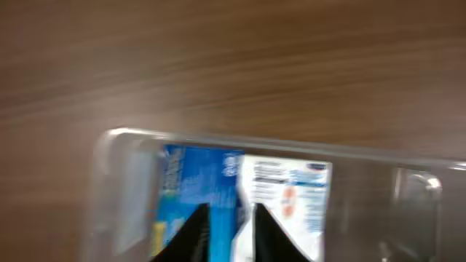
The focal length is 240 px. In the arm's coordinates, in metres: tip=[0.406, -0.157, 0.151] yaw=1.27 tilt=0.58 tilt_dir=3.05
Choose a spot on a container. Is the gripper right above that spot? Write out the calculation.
Container: at (395, 217)
Where the gripper would land: (249, 183)
Error right in the picture ≈ 0.142 m
Error up in the picture ≈ -0.037 m
Picture right, in the arm's axes = (cos(yaw), sin(yaw)) = (cos(1.27), sin(1.27)) = (0.296, 0.955)
Picture up, in the arm's axes = (-sin(yaw), cos(yaw)) = (-0.955, 0.296)
Move = error right × picture right + error up × picture up = 0.142 × (0.296, 0.955) + (-0.037) × (-0.955, 0.296) = (0.077, 0.125) m
New position = tip + move = (0.406, -0.157) + (0.077, 0.125) = (0.483, -0.032) m
Length of the move = √(0.077² + 0.125²) = 0.147 m
Lined up (within 0.02 m)? 0.147 ≥ 0.02, so no
